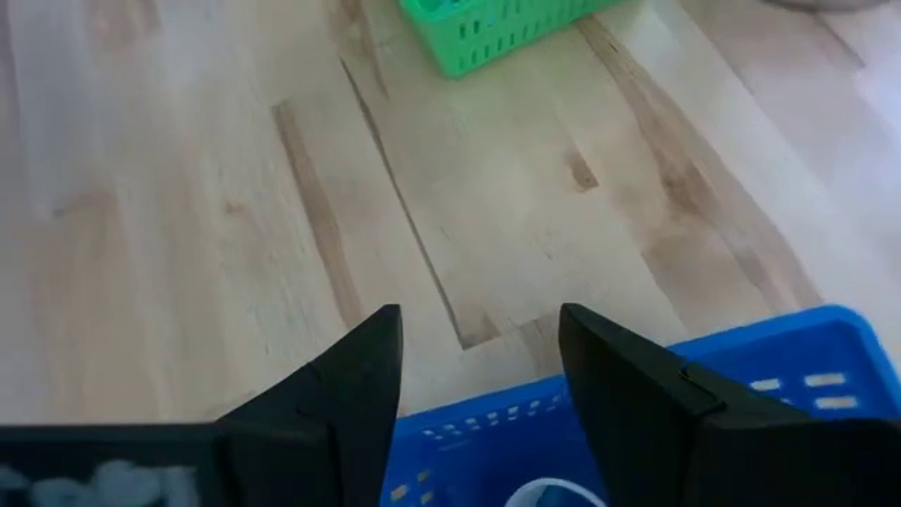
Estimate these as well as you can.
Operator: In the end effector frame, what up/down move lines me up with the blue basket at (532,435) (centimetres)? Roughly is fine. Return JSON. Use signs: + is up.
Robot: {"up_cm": -7}
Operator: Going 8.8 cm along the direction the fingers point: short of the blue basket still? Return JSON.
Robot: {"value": false}
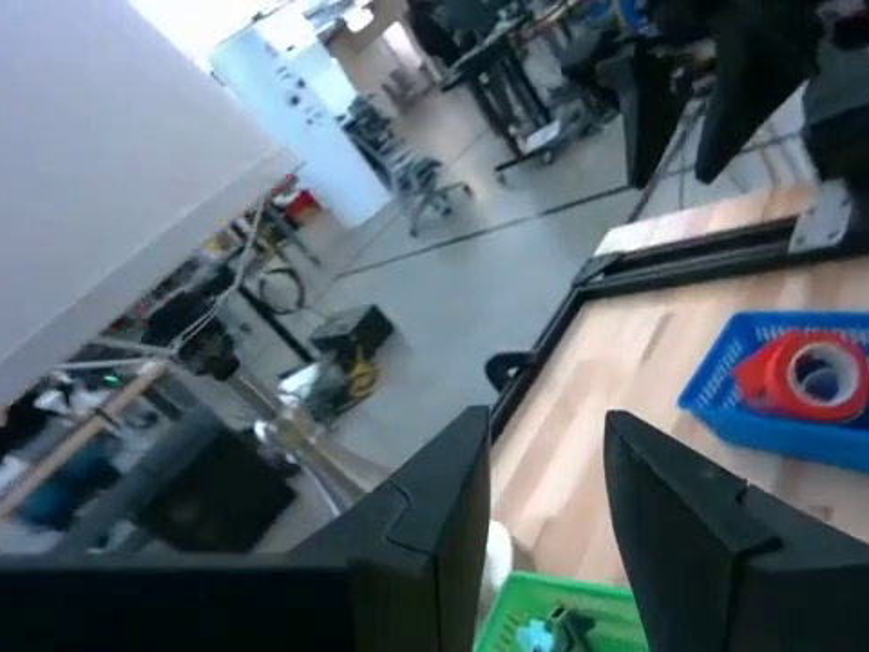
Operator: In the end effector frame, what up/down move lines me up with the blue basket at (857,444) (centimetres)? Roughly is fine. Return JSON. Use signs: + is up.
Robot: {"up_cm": -14}
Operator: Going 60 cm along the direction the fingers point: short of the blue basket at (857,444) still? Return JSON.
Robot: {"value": false}
